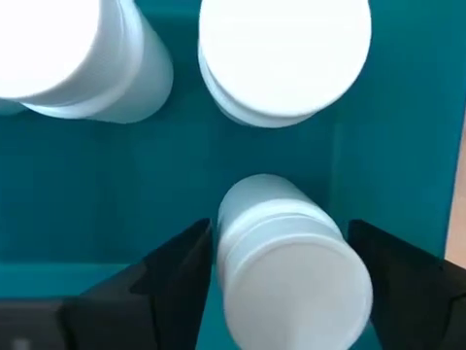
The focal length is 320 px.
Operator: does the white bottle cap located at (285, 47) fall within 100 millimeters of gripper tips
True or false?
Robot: True
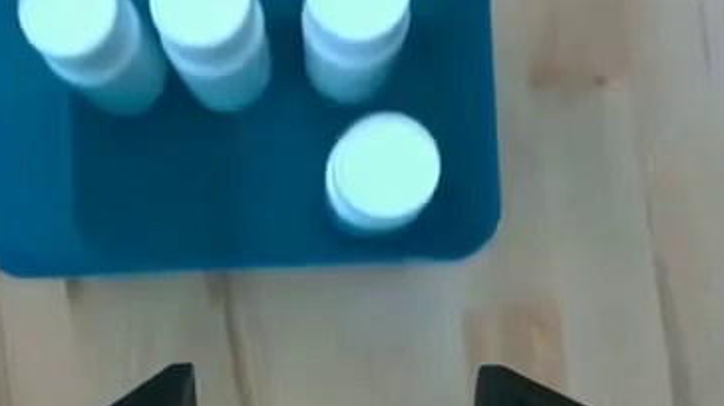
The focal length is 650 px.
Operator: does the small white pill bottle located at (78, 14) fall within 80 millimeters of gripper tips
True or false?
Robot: False
